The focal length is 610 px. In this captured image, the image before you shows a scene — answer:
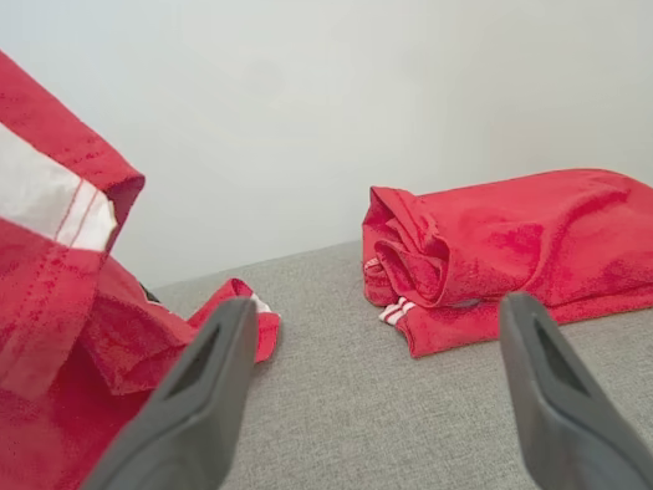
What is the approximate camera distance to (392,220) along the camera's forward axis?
0.388m

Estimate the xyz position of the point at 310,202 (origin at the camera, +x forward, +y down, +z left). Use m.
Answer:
(0.610, -0.042, 0.015)

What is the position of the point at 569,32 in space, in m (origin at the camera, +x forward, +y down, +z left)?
(0.572, -0.205, -0.233)

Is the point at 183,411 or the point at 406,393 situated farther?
the point at 406,393

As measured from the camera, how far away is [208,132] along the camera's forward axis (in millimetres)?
574

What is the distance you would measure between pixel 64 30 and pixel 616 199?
45.2cm

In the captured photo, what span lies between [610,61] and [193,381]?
61.3 cm

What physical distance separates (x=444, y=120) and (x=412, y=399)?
0.374 m

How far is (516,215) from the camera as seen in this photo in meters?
0.359

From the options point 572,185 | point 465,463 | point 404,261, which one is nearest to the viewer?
point 465,463

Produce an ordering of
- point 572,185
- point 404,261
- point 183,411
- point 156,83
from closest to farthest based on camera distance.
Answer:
1. point 183,411
2. point 404,261
3. point 572,185
4. point 156,83

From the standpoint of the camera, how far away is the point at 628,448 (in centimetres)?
7.6

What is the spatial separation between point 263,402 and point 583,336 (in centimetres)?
16.2

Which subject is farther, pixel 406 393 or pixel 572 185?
pixel 572 185

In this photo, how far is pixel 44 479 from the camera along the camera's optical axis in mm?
243

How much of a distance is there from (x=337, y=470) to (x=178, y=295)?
0.230m

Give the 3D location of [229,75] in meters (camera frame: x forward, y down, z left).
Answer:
(0.556, -0.149, 0.084)

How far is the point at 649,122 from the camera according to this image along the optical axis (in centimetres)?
61.5

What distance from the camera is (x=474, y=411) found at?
266 mm

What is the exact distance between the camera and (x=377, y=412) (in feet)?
0.915

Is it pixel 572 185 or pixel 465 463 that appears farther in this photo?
pixel 572 185

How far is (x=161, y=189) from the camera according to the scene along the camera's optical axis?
1.932 feet

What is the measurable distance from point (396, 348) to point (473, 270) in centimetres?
5.9
